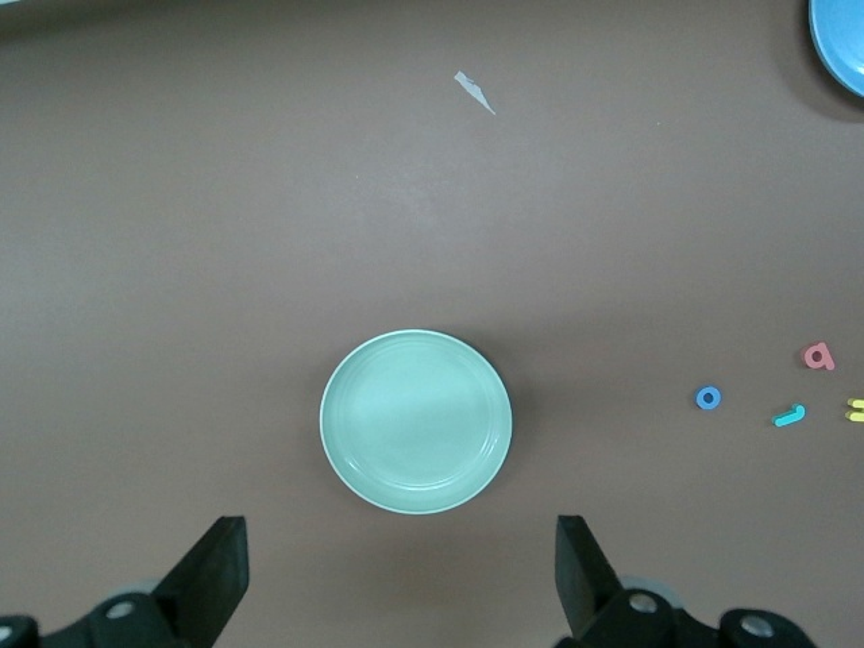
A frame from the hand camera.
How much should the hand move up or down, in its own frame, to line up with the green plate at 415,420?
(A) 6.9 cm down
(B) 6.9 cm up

(A) 6.9 cm down

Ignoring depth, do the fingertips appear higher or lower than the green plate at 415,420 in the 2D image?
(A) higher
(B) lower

(B) lower

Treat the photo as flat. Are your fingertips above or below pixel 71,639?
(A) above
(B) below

(A) above

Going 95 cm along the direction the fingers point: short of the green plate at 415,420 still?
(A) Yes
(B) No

(B) No

